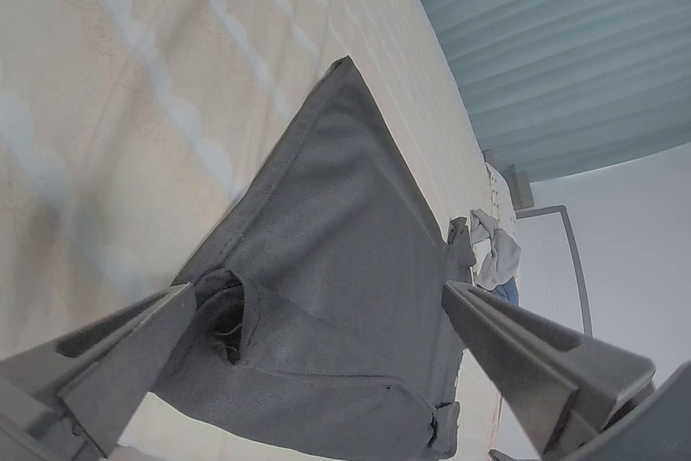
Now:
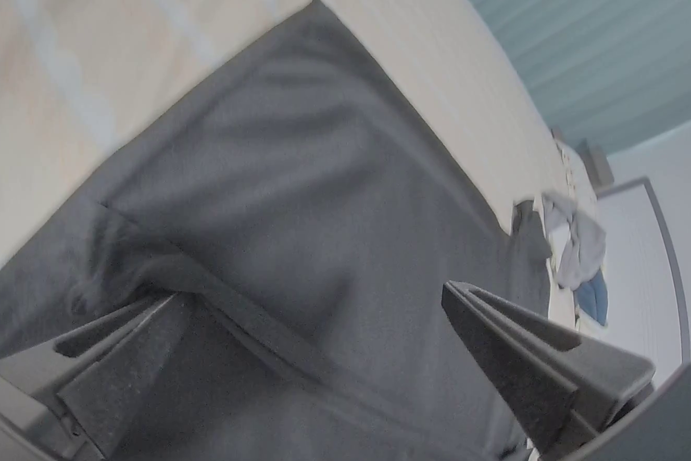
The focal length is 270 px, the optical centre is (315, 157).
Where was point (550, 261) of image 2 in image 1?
[473, 267]
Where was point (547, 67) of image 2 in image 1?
[491, 99]
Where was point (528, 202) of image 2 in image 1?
[461, 219]
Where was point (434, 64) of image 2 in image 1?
[409, 106]
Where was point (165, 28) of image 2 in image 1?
[254, 84]
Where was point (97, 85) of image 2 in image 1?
[215, 136]
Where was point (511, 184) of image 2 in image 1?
[450, 204]
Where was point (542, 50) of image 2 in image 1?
[490, 83]
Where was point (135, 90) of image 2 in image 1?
[242, 142]
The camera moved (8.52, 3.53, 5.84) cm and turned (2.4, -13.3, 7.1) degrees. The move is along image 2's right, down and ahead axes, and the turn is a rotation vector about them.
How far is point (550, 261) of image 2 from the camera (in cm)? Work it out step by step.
Same point in image 1: (473, 267)
Lens distortion: too large to triangulate
Depth ≈ 44.6 cm
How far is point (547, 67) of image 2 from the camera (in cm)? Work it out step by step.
Same point in image 1: (491, 99)
Lens distortion: too large to triangulate
Depth ≈ 115.3 cm
